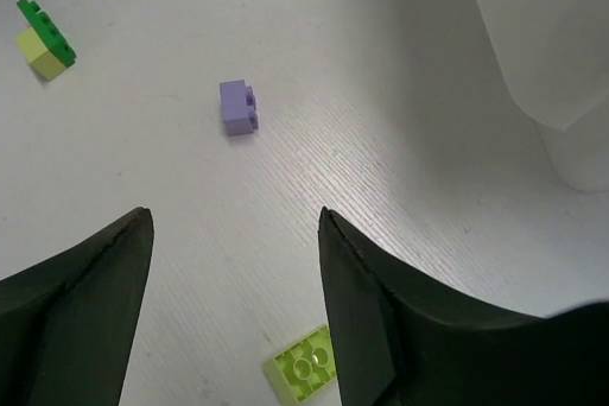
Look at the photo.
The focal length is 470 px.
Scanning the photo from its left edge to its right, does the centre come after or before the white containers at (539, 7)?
before

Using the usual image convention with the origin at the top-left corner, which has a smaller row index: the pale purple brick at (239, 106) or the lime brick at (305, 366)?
the pale purple brick

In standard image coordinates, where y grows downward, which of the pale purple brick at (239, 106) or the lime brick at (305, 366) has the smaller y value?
the pale purple brick

